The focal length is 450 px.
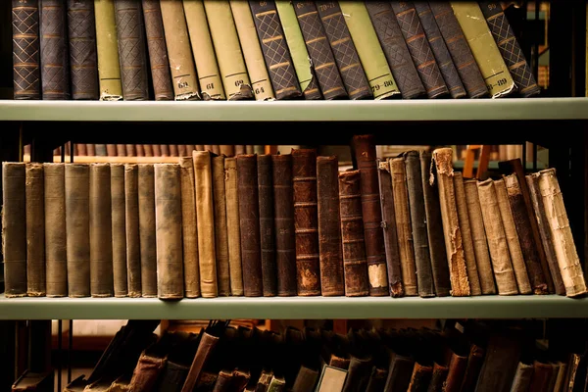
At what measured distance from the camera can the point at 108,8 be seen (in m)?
0.94

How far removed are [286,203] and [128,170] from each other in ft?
1.07

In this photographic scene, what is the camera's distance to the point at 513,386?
0.95 metres

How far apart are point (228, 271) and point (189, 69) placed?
0.43 meters

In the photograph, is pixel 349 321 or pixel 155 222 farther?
pixel 349 321

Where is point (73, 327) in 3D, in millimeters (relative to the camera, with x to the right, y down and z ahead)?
(-1138, 682, 2338)

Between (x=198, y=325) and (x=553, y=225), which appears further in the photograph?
(x=198, y=325)

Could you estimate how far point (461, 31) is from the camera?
95cm

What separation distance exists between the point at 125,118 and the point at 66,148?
4.51 ft

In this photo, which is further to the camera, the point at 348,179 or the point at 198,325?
the point at 198,325

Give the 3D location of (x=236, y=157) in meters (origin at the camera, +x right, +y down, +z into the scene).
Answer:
(-0.12, -0.08, 0.94)

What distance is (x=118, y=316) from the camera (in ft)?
2.89

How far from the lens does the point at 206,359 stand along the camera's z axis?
0.92 meters

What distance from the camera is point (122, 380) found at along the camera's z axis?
0.94 m

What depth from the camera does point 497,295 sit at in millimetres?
927

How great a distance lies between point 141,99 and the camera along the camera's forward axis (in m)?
0.92

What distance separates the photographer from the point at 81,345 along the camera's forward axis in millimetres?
2305

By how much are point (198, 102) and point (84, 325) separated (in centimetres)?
190

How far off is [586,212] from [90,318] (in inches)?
42.4

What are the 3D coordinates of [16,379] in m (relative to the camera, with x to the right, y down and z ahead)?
(-0.65, 0.43, 1.06)

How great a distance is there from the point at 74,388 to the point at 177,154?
1.33 metres
